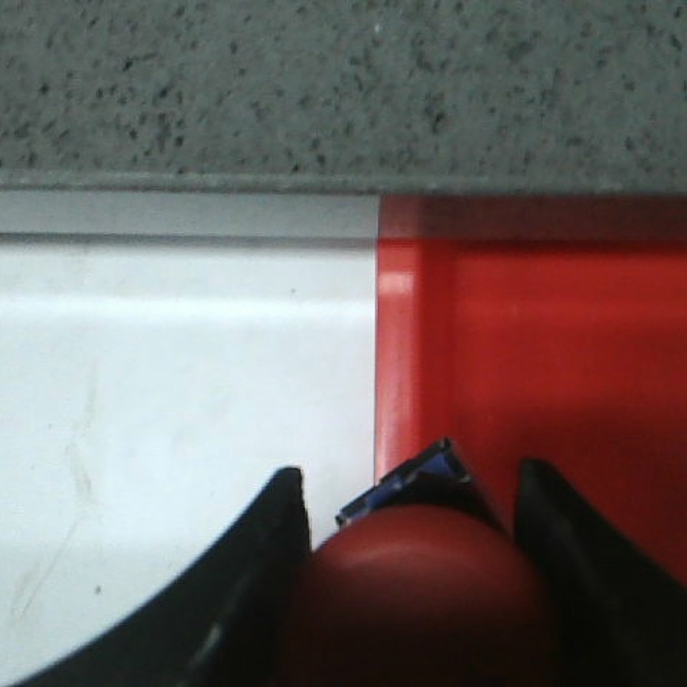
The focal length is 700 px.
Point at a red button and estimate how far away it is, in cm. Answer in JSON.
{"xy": [422, 596], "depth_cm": 8.4}
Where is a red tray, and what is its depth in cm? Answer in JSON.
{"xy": [641, 388], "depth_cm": 23.1}
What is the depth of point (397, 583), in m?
0.08
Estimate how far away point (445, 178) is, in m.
0.15
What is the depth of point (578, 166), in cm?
14.9
